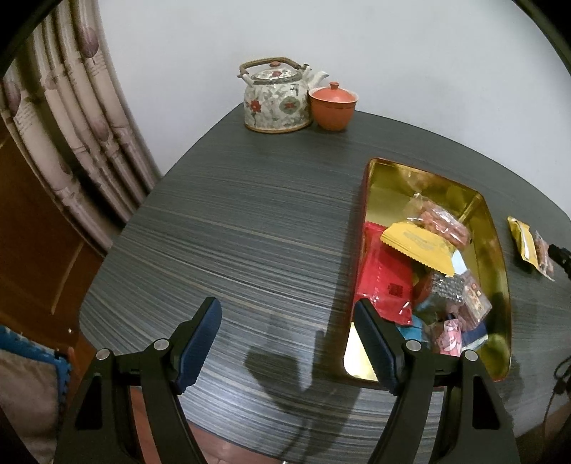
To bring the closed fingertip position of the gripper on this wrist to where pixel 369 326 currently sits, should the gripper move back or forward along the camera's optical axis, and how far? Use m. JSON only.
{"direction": "back", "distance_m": 0.041}

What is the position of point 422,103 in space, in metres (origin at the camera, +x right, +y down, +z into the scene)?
(0.298, -0.302, 0.341)

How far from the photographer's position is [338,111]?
1.028ft

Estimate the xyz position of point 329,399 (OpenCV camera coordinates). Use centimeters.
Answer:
(3.6, 13.1, 14.5)

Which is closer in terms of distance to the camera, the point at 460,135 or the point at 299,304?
the point at 299,304

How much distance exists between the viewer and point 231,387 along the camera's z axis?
0.15 metres

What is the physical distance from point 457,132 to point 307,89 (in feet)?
1.19

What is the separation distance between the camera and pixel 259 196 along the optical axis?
0.27 meters

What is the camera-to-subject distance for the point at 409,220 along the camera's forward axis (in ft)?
0.77

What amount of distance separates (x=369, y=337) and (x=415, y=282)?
12.5 centimetres

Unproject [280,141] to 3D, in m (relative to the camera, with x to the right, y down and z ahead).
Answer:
(-0.009, -0.170, 0.345)

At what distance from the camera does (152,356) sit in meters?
0.06

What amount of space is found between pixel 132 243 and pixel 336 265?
257 mm

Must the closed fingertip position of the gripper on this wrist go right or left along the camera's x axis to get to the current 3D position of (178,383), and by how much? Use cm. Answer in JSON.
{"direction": "left", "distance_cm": 3.6}

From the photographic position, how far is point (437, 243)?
0.16m

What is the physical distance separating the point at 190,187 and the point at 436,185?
0.34 m

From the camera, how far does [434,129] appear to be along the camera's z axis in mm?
374

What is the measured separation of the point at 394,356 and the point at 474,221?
276 millimetres

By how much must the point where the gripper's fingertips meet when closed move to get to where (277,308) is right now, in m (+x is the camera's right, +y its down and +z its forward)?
(-0.008, 0.026, 0.063)

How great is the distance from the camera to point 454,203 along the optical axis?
23.6cm

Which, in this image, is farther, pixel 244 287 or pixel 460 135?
pixel 460 135

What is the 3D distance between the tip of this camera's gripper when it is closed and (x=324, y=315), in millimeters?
74

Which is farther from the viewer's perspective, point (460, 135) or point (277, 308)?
point (460, 135)

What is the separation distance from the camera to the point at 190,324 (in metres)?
0.08

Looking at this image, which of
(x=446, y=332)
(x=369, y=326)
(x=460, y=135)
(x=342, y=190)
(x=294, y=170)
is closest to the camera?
(x=369, y=326)

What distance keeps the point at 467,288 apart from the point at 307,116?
0.37 meters

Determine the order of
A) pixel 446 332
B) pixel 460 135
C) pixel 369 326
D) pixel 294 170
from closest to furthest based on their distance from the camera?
pixel 369 326, pixel 446 332, pixel 294 170, pixel 460 135
